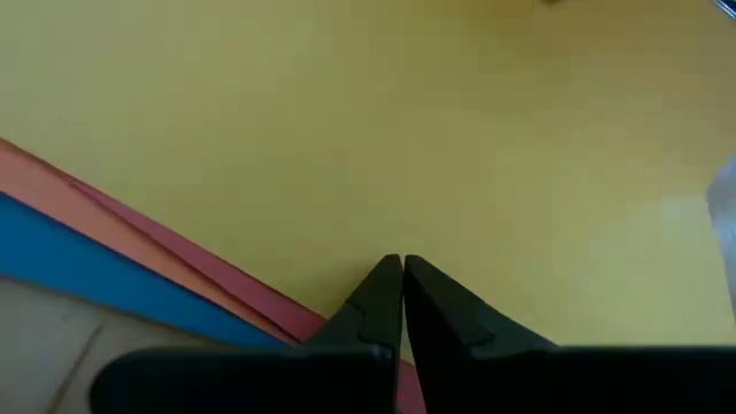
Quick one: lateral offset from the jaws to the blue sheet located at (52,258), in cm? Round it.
left by 7 centimeters
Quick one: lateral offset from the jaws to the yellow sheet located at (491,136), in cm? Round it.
right by 3 centimeters
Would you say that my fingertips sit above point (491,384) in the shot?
yes
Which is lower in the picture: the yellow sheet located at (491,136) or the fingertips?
the fingertips
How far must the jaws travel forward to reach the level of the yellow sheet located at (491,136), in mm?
32 millimeters
